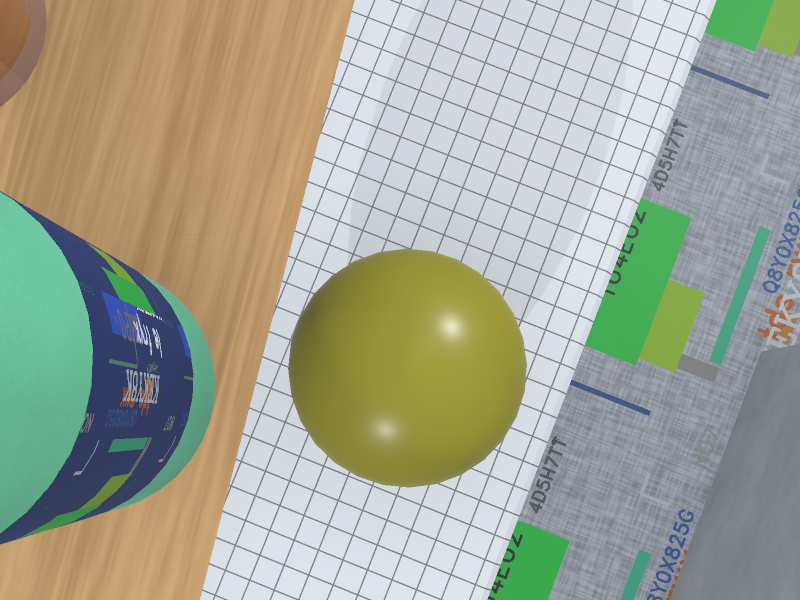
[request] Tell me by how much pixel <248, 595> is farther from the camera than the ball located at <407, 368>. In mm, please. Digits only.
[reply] 60
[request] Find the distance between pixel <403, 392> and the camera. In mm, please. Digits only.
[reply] 311
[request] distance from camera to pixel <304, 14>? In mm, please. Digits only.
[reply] 389
